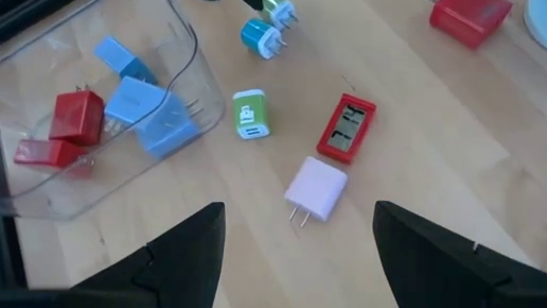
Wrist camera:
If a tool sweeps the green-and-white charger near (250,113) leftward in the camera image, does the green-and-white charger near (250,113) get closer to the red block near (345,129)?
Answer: No
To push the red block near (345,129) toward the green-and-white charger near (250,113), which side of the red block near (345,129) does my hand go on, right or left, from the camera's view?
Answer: Right
